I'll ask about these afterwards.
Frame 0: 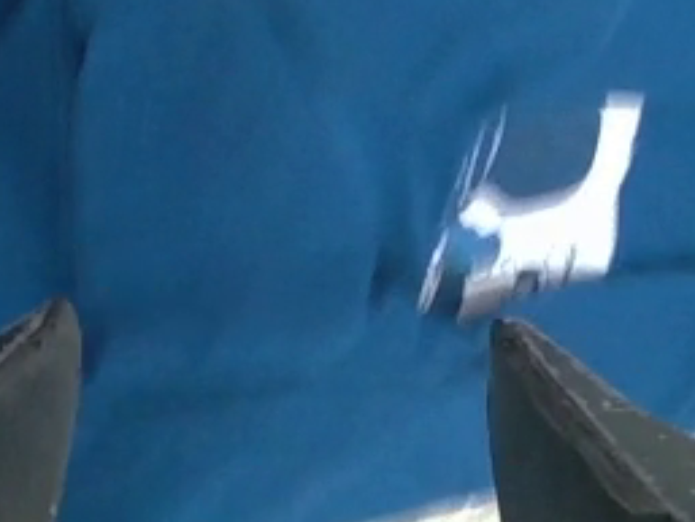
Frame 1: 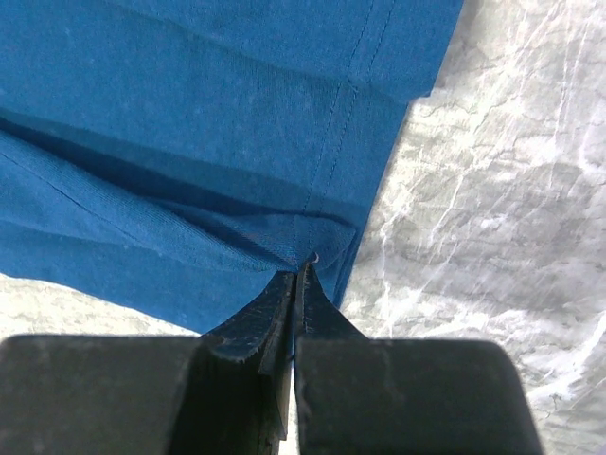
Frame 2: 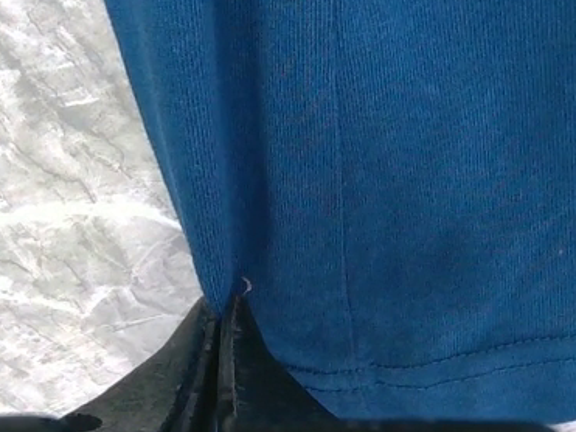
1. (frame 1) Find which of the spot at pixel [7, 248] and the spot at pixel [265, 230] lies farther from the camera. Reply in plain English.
Comparing the spot at pixel [7, 248] with the spot at pixel [265, 230], the object at greater depth is the spot at pixel [7, 248].
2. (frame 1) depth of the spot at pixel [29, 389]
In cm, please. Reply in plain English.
From the lens, the spot at pixel [29, 389] is about 3.1 cm away.
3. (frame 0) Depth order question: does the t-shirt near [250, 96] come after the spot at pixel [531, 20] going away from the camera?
No
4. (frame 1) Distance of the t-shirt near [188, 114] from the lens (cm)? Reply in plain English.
From where the picture was taken, the t-shirt near [188, 114] is about 15.2 cm away.
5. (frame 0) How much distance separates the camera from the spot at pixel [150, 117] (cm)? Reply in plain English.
The spot at pixel [150, 117] sits 27.0 cm from the camera.
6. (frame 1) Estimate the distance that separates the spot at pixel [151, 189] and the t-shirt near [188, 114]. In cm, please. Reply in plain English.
Measured point to point, the spot at pixel [151, 189] and the t-shirt near [188, 114] are 4.2 cm apart.
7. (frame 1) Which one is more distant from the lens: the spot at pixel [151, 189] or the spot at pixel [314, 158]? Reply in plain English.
Out of the spot at pixel [151, 189] and the spot at pixel [314, 158], the one further from the camera is the spot at pixel [151, 189].
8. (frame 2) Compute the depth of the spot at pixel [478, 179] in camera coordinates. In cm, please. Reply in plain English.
The spot at pixel [478, 179] is at a depth of 14.0 cm.
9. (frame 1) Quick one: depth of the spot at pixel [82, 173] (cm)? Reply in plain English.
Along the camera's viewing axis, the spot at pixel [82, 173] is 15.7 cm out.
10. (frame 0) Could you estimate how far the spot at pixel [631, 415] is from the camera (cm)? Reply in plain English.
The spot at pixel [631, 415] is at a depth of 10.8 cm.
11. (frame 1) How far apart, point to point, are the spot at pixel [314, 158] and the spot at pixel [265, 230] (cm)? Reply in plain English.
Measured in 3D, the distance from the spot at pixel [314, 158] to the spot at pixel [265, 230] is 3.6 cm.
